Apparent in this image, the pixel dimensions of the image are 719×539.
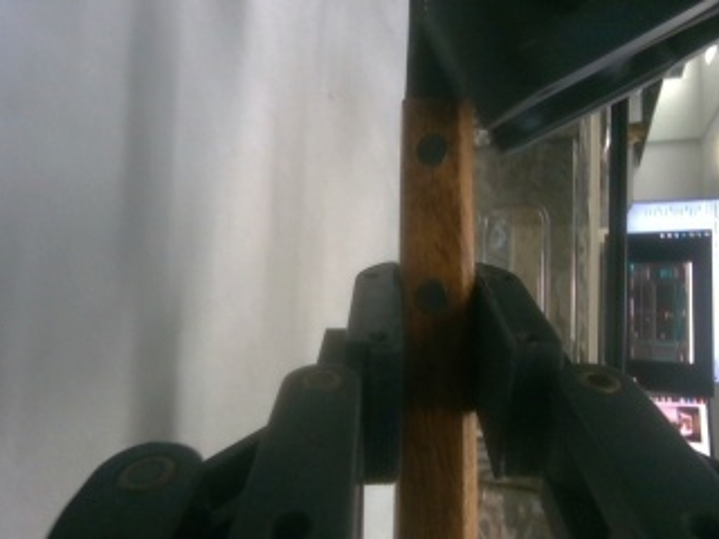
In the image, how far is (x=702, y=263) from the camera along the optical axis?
5.073ft

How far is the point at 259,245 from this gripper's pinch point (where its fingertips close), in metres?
0.050

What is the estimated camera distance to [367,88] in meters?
0.195

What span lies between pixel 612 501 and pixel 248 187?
109mm

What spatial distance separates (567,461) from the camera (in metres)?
0.062

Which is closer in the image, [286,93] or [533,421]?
[533,421]

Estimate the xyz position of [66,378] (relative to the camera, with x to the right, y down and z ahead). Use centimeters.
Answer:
(-5.1, 1.9, 8.7)

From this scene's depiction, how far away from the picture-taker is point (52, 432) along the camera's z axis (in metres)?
0.085

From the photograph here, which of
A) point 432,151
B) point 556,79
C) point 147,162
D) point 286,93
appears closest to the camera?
point 556,79

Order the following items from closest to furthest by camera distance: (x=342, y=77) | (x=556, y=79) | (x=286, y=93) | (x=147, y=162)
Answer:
(x=556, y=79) < (x=147, y=162) < (x=286, y=93) < (x=342, y=77)

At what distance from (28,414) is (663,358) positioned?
6.184ft

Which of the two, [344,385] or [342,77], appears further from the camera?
[342,77]

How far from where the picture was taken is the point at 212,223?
118 millimetres

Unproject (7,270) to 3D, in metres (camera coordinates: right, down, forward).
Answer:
(-0.055, 0.000, 0.079)

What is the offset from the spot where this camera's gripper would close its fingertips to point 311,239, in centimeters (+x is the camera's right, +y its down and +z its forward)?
(-3.1, -1.6, 4.6)

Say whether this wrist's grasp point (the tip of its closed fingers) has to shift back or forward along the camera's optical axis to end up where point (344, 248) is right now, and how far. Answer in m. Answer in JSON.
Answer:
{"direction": "forward", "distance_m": 0.067}

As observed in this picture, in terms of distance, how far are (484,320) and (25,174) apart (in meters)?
0.077

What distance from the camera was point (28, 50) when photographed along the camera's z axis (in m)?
0.082

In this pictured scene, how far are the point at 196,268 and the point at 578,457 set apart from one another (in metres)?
0.088

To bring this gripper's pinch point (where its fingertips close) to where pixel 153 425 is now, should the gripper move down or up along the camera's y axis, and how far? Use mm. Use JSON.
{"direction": "down", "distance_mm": 26}

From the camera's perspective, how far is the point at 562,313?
8.60 inches

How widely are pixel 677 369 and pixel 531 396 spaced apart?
1855 millimetres

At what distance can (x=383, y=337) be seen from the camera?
0.229 ft

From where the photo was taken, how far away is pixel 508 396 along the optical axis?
68 mm

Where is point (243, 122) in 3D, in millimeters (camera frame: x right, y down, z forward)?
(-30, -38, 129)

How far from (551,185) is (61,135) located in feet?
0.648

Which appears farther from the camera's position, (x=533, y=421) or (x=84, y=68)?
(x=84, y=68)
